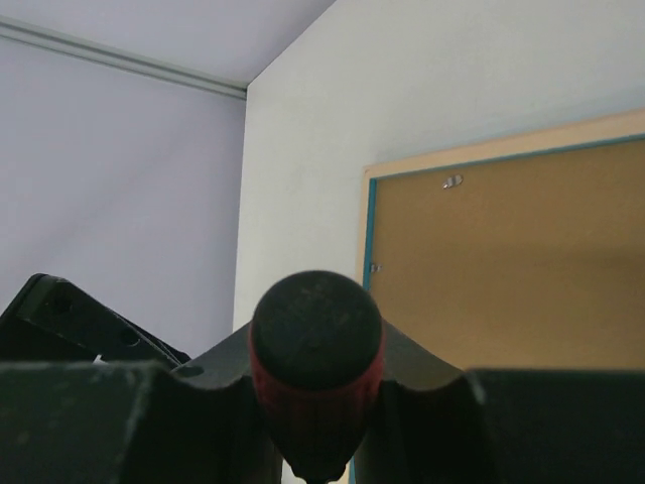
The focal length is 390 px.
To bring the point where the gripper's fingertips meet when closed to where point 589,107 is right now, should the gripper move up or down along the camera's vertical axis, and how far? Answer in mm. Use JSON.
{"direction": "up", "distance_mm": 106}

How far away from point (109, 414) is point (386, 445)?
46 millimetres

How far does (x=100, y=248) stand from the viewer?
76.9 cm

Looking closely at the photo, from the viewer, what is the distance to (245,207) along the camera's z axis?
2.677ft

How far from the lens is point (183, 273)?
0.853 m

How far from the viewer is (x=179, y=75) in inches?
31.92

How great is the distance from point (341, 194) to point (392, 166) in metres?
0.111

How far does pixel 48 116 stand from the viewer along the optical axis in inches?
28.02

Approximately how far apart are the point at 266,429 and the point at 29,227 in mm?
822

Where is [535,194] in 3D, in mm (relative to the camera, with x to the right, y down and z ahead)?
(147, -37, 270)

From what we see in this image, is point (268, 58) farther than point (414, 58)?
Yes

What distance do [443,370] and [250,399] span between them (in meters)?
0.036

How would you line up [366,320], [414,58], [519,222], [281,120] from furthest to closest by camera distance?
[281,120] > [414,58] > [519,222] > [366,320]

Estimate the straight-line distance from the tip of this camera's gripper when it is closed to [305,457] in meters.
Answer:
0.074

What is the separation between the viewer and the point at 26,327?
0.565 ft

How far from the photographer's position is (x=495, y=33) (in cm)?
31.4

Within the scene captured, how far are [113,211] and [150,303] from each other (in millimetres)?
201

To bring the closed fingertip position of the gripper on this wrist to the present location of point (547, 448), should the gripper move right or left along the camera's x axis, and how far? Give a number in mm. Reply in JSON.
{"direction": "right", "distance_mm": 19}

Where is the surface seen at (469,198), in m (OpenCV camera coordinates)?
(0.118, -0.040, 0.318)

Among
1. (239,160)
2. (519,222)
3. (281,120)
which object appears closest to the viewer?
(519,222)

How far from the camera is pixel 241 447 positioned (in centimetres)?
6.1

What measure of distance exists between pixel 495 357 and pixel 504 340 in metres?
0.015

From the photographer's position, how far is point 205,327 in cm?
88.4

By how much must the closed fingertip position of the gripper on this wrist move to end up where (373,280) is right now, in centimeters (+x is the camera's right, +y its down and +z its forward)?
(5.4, 1.8, 26.9)

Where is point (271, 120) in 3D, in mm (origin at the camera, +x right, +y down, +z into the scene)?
(-95, -231, 715)

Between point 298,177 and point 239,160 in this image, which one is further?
point 239,160
